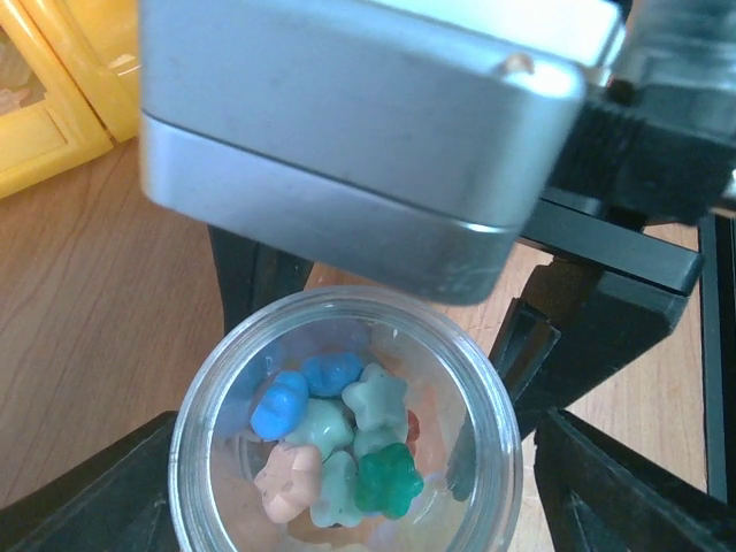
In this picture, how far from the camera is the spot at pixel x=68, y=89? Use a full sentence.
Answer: The camera sees the spot at pixel x=68, y=89 at a depth of 18.7 cm.
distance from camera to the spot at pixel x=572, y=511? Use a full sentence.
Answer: From the viewpoint of this photo, the spot at pixel x=572, y=511 is 6.9 cm away.
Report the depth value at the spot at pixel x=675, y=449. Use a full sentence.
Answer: The distance between the lens and the spot at pixel x=675, y=449 is 20.4 cm.
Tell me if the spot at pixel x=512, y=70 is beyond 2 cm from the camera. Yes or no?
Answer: Yes.
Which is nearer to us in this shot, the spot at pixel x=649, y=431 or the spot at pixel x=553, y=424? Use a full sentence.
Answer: Between the spot at pixel x=553, y=424 and the spot at pixel x=649, y=431, the nearer to the camera turns out to be the spot at pixel x=553, y=424.
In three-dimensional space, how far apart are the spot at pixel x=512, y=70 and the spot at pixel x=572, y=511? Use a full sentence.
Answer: The segment joining the spot at pixel x=512, y=70 and the spot at pixel x=572, y=511 has a length of 6.5 cm.
